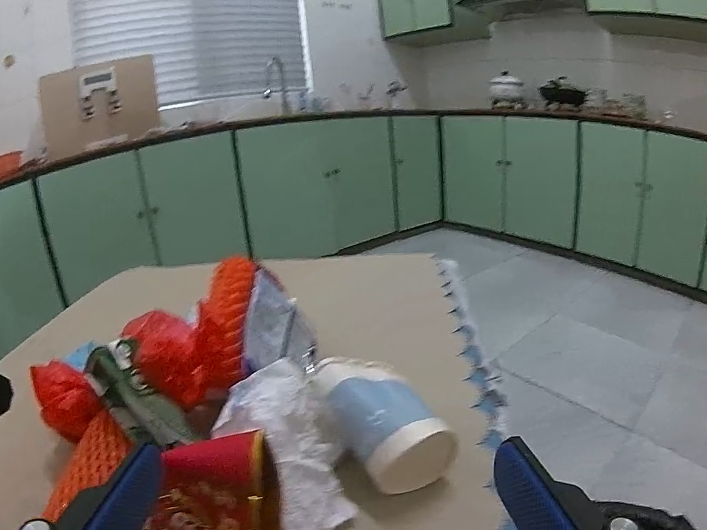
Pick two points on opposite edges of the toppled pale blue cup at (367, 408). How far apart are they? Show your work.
Real size ≈ 9.8 cm
Endpoints: (323, 360), (435, 482)
Apparent size = sqrt((435 - 323)^2 + (482 - 360)^2) = 166 px
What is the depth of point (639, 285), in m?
1.59
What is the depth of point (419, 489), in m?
0.23
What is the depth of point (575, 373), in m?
1.10
